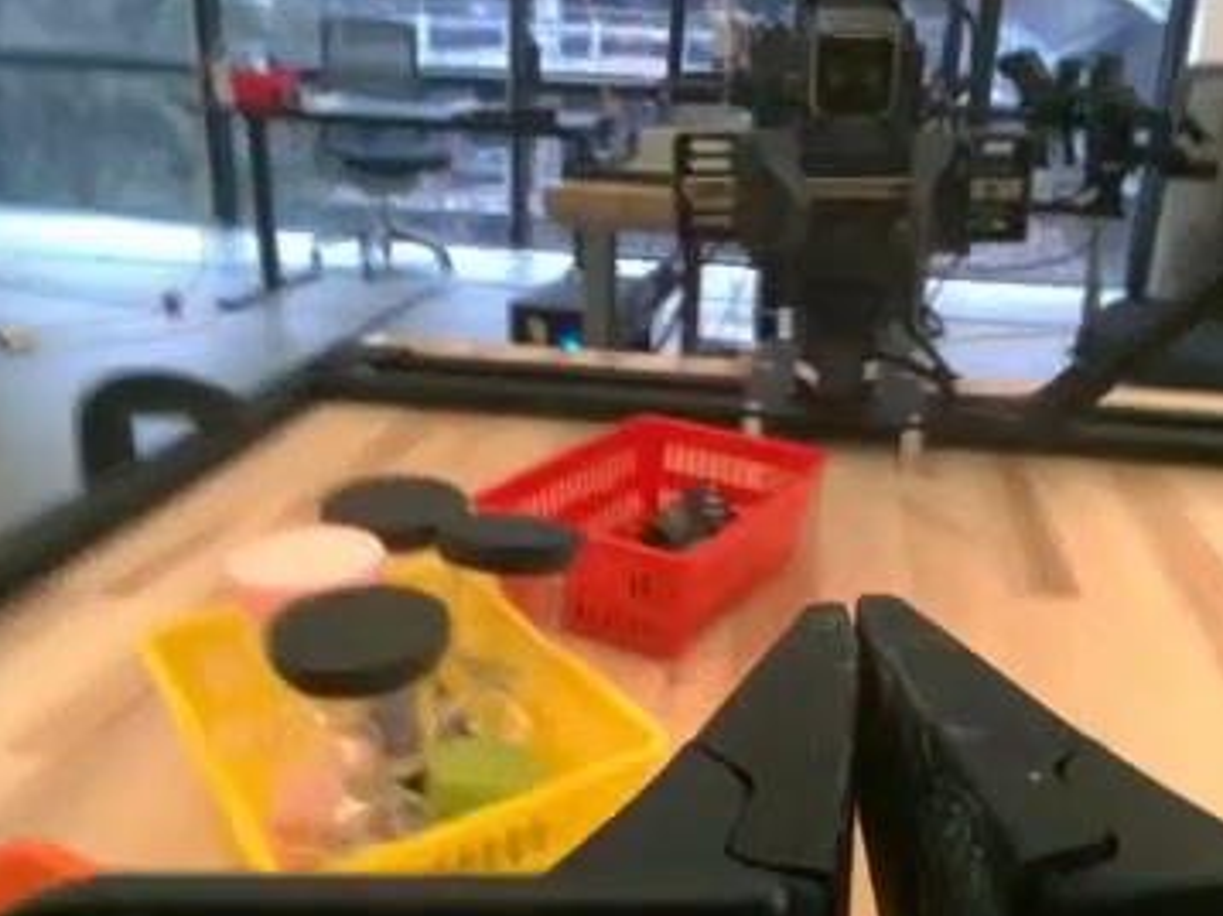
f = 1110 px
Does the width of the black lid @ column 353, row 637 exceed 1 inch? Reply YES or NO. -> YES.
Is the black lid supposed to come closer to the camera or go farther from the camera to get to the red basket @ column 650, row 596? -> Farther.
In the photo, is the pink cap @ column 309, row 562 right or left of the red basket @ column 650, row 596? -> Left.
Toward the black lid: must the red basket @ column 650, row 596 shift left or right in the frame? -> Left.
